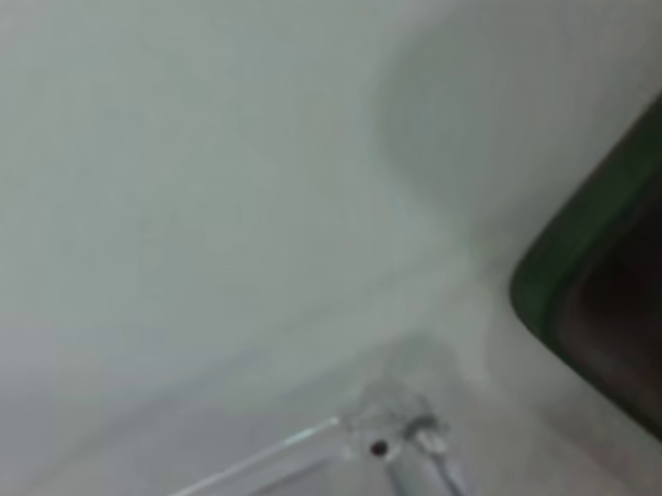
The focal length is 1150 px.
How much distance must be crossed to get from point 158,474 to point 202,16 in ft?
0.229

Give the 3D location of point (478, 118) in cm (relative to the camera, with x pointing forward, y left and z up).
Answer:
(17.4, -2.2, 1.9)

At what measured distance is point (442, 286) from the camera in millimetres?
179

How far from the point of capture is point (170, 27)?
0.525 feet

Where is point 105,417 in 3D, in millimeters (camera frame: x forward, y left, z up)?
(172, 34, -25)

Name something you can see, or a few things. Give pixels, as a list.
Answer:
- clear glasses (385, 447)

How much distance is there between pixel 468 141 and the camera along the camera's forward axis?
17.5 centimetres

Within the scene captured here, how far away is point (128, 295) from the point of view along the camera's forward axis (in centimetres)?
16.8

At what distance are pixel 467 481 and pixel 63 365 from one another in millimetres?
67

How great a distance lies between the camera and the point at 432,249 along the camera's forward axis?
0.177m

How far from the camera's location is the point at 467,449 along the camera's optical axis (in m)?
0.187

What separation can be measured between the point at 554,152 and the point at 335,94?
0.035m

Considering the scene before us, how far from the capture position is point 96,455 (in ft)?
0.568

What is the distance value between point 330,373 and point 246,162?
0.036m

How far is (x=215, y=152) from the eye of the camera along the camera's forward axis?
166mm
